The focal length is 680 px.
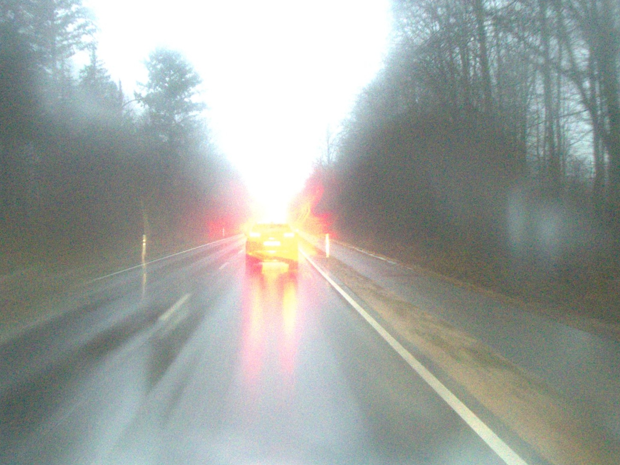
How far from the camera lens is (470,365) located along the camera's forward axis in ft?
25.6

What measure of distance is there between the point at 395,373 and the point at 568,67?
18.4 metres

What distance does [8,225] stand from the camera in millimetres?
40147

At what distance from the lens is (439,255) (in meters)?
36.7

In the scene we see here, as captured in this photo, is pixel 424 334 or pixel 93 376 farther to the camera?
pixel 424 334

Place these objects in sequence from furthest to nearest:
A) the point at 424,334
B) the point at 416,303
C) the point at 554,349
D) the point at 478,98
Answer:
the point at 478,98, the point at 416,303, the point at 424,334, the point at 554,349

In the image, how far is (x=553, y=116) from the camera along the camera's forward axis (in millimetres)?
22766

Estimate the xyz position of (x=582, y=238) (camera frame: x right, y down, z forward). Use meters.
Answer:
(7.93, 0.15, 20.19)

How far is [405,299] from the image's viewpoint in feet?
48.1

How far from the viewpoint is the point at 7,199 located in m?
30.9

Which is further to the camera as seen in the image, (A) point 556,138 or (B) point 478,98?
(B) point 478,98

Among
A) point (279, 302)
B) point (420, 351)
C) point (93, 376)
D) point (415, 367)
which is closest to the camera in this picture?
point (93, 376)

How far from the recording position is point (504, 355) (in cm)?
883

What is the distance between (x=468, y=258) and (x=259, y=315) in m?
14.9

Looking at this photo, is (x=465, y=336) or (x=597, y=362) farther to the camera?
(x=465, y=336)

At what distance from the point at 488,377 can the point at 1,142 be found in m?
29.2

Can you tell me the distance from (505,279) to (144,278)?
16.3 meters

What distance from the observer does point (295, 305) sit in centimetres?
2165

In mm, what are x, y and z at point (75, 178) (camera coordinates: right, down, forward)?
(-14395, -3140, 41513)

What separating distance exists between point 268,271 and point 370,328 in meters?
11.3

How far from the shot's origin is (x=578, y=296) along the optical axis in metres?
19.9

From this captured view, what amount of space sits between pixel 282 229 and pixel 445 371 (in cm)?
1462

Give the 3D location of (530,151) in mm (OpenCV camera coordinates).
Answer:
(8952, -3154, 28065)
